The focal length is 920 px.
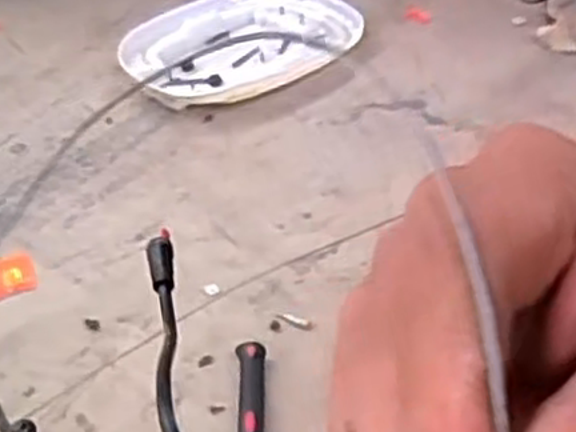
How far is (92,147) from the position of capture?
1232mm

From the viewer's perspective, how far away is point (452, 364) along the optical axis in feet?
0.483

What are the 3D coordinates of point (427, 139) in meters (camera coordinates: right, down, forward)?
(0.178, -0.097, 1.215)

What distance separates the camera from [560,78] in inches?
50.48

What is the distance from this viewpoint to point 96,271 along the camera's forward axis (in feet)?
3.416

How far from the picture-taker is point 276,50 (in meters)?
1.380

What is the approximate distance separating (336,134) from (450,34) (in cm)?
29.8

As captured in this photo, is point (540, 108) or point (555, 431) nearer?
point (555, 431)

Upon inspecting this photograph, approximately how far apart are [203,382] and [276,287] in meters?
0.153

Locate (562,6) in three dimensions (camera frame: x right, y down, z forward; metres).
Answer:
(0.412, -0.315, 1.456)

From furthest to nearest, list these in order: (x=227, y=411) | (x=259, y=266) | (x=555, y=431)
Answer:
1. (x=259, y=266)
2. (x=227, y=411)
3. (x=555, y=431)

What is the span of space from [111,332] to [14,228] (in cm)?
23.2

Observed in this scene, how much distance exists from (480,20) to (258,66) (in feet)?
1.127

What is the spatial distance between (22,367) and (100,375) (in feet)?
0.276

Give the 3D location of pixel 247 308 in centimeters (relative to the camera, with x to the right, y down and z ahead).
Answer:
(-4.3, 9.9, 97.6)

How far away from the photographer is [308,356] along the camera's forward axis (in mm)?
926

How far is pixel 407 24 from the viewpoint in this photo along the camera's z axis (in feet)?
4.717

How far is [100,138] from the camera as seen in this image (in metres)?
1.251

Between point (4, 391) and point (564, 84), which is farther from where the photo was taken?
point (564, 84)

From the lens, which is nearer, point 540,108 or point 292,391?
point 292,391

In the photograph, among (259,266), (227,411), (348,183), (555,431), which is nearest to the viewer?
(555,431)

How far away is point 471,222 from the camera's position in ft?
0.536
